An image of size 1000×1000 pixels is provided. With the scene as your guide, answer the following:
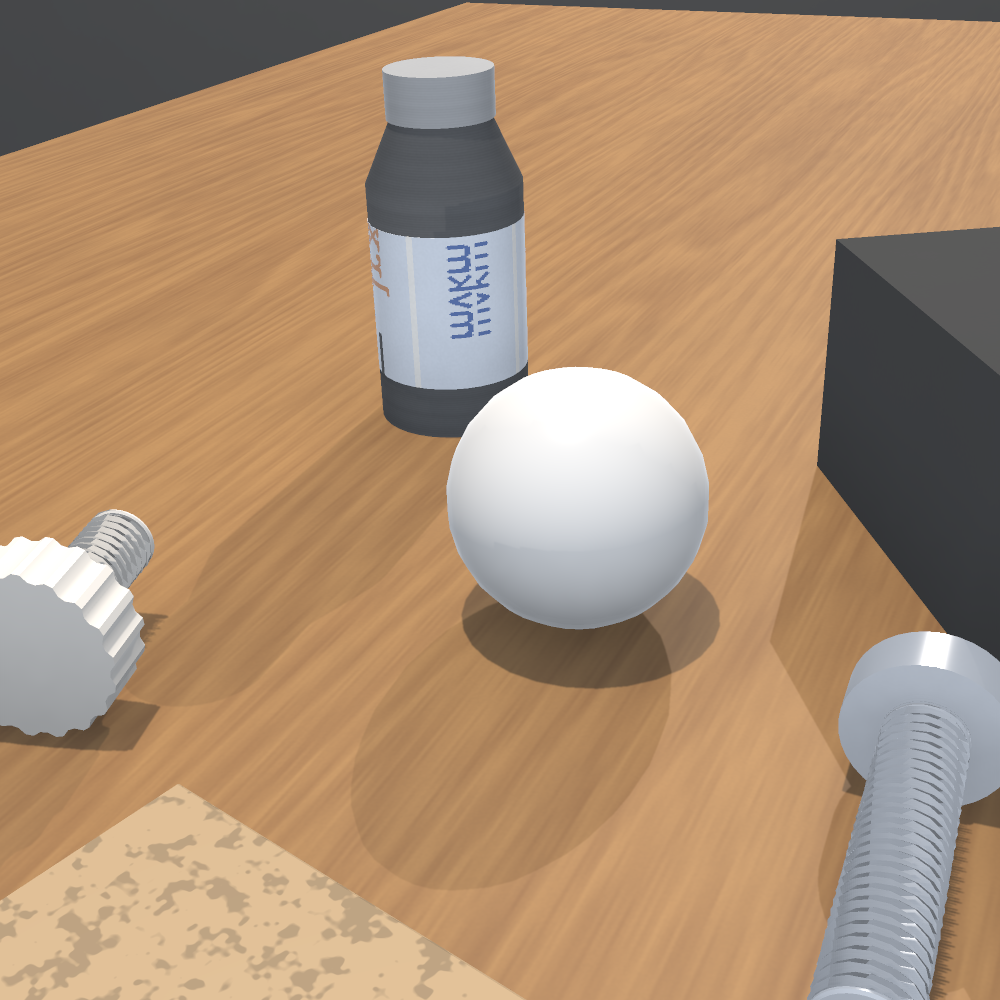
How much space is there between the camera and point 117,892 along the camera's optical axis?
20.5 cm

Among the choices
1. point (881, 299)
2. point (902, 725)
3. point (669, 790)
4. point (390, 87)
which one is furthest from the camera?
point (390, 87)

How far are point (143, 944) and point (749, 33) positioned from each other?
891 millimetres

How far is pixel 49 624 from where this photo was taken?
0.260m

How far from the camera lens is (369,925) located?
197 mm

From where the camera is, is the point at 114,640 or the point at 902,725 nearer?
the point at 902,725

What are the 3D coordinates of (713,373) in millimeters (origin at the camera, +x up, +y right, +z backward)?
(40, 67, -426)

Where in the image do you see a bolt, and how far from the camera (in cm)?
[70,623], 25.9 cm

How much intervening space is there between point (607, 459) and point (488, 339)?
0.120m

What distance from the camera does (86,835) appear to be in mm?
247

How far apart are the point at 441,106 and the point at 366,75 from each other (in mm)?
550

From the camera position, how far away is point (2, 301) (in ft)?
1.669

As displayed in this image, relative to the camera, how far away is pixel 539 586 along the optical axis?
27.6cm

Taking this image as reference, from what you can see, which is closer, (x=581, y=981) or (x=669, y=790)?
(x=581, y=981)

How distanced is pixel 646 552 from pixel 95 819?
0.117 m

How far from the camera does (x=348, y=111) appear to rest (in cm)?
78.0

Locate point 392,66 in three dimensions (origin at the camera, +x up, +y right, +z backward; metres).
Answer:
(0.117, -0.029, -0.366)

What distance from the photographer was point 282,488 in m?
0.366
